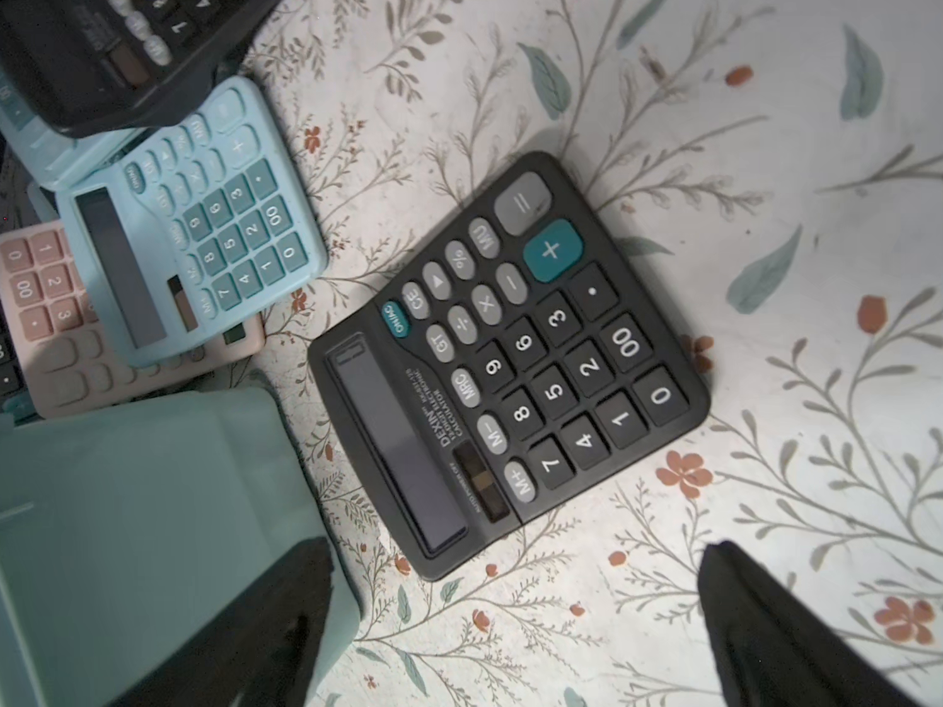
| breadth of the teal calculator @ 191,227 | 151 mm |
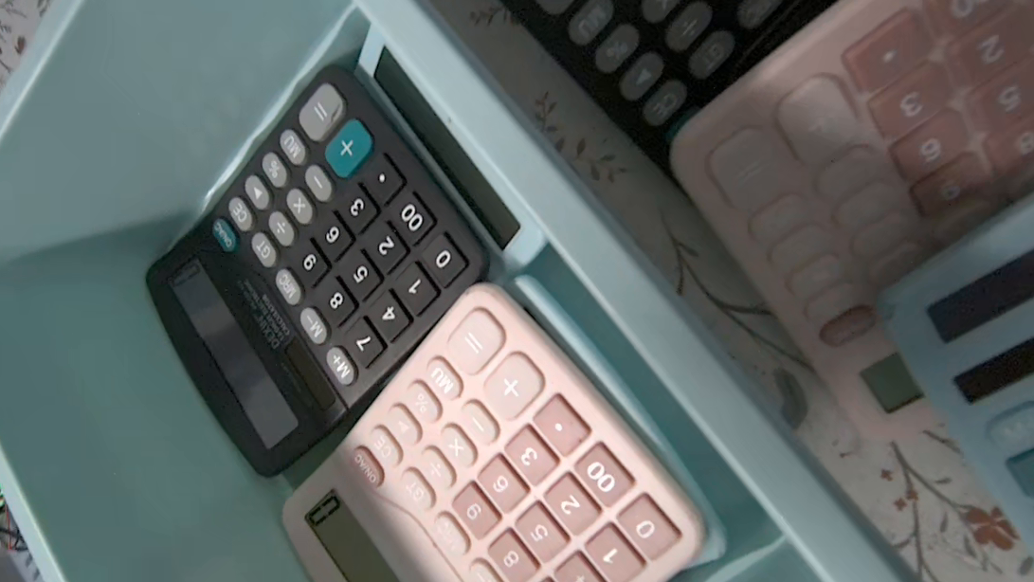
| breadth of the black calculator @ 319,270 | 148 mm |
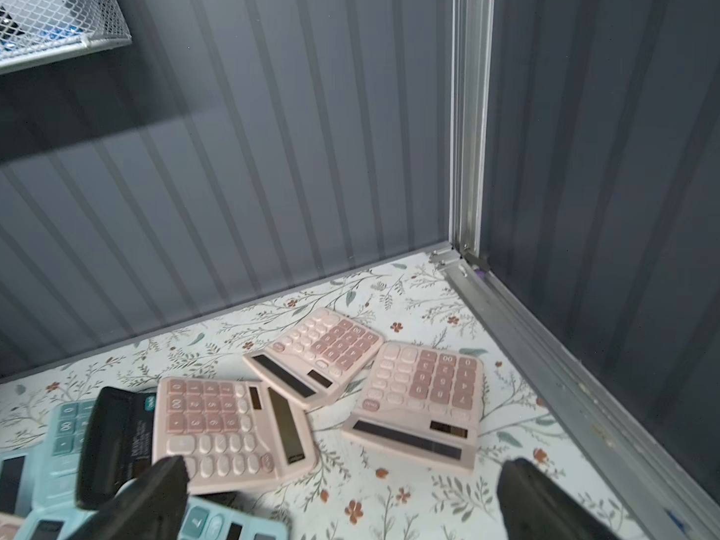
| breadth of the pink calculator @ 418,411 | 123 mm |
